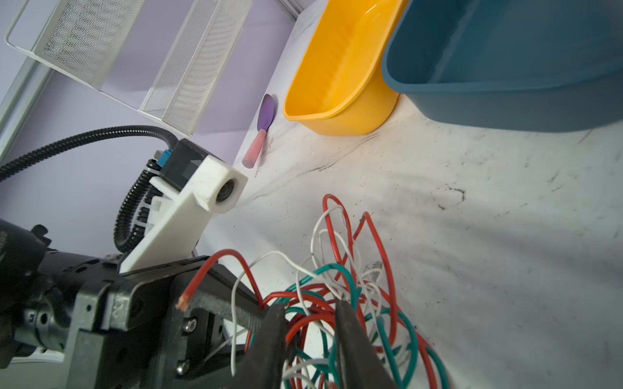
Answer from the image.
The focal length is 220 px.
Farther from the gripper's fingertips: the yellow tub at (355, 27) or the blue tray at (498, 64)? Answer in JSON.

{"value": "yellow tub"}

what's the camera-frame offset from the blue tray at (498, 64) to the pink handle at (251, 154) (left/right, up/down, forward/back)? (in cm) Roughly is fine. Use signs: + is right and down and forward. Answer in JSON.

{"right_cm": -28, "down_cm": 3, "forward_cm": 27}

